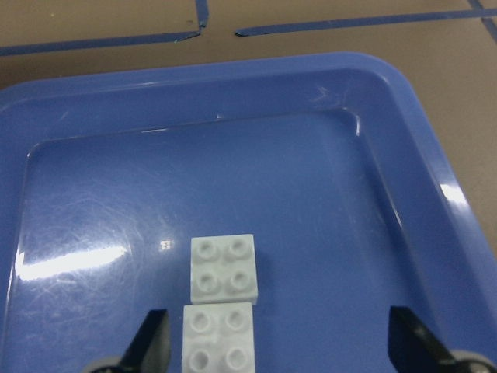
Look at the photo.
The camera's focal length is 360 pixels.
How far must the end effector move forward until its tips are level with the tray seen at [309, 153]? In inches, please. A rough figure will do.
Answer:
About 3 inches
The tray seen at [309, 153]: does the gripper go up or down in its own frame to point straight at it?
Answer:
Up
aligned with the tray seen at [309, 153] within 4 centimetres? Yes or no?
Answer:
No
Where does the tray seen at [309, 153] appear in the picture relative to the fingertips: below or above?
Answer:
Above
